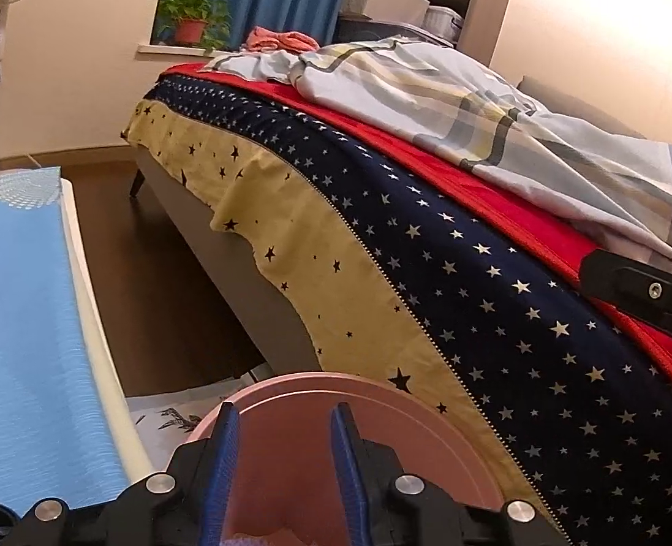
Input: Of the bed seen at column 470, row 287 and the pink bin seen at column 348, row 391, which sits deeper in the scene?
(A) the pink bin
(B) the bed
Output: A
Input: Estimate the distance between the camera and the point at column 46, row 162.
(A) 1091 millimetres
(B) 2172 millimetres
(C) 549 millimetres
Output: A
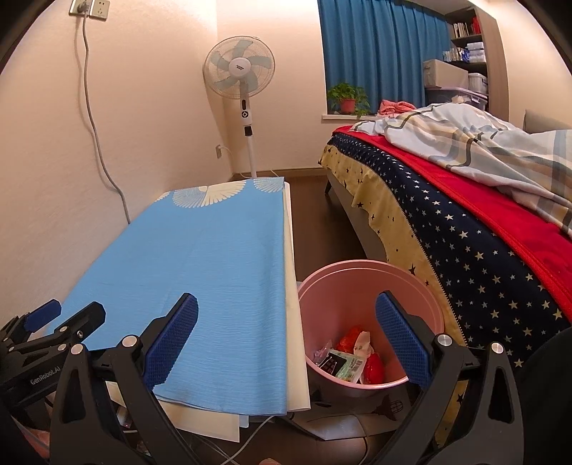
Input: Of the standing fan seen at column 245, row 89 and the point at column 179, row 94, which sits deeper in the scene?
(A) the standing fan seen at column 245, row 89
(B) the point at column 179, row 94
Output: A
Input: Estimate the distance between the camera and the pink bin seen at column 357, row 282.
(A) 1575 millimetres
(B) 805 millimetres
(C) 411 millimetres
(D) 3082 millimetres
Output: C
